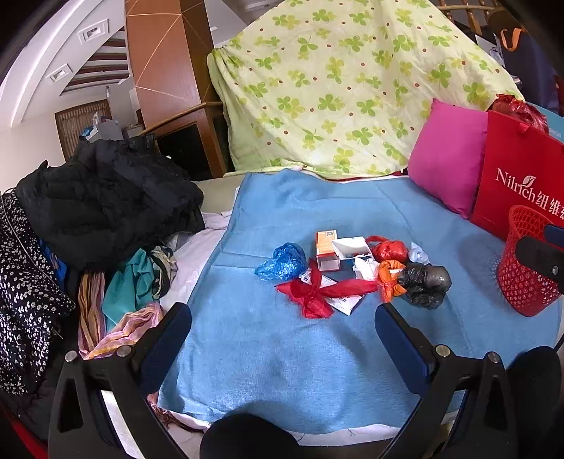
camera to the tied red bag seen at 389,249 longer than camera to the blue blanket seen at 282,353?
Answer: Yep
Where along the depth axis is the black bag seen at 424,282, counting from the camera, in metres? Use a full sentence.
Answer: Relative to the camera, the black bag seen at 424,282 sits at a depth of 0.304 metres.
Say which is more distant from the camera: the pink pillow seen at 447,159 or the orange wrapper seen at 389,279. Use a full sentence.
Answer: Between the pink pillow seen at 447,159 and the orange wrapper seen at 389,279, the more distant from the lens is the pink pillow.
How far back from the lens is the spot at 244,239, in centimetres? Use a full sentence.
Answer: In camera coordinates, the spot at 244,239 has a depth of 60.7 centimetres.
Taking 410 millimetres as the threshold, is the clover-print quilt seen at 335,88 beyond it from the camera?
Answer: Yep
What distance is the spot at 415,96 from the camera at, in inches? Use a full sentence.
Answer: The distance between the lens and the spot at 415,96 is 25.0 inches.
